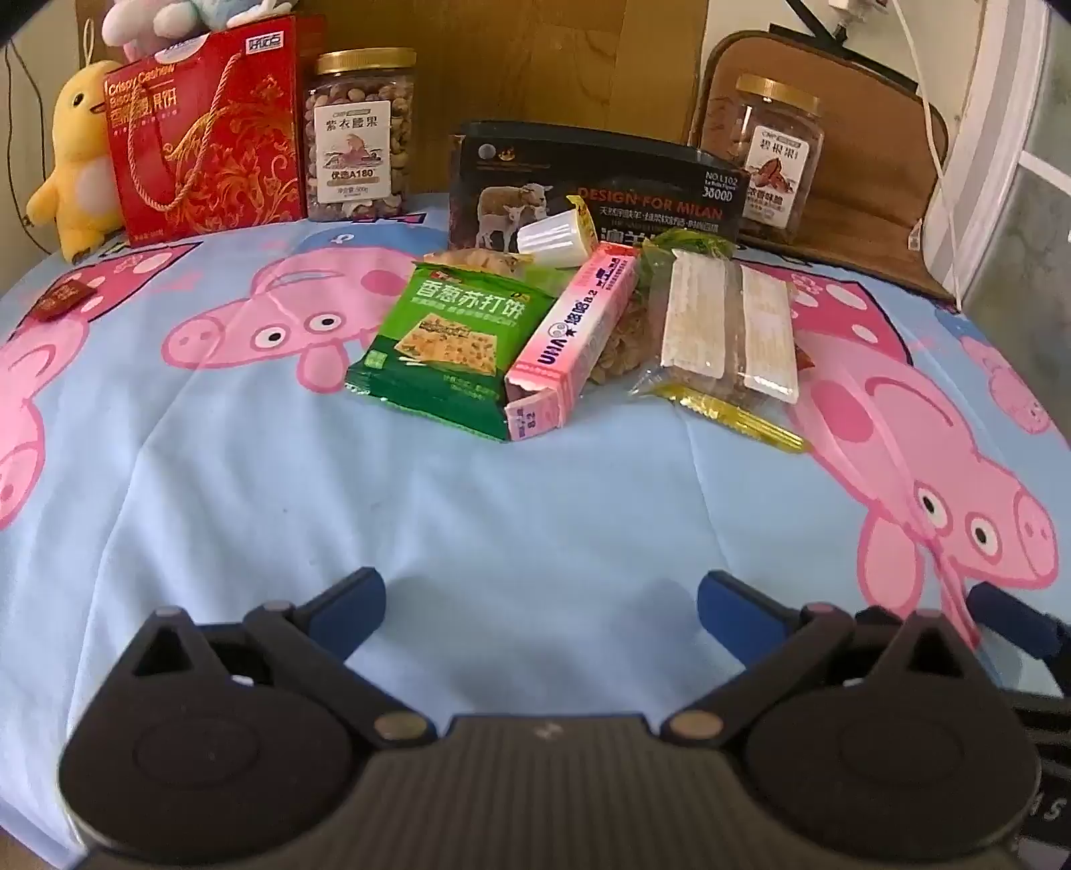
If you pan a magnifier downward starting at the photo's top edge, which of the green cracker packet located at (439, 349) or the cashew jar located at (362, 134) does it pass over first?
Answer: the cashew jar
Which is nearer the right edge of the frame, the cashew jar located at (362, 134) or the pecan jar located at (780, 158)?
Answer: the pecan jar
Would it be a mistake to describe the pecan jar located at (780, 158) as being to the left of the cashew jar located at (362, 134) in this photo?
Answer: yes
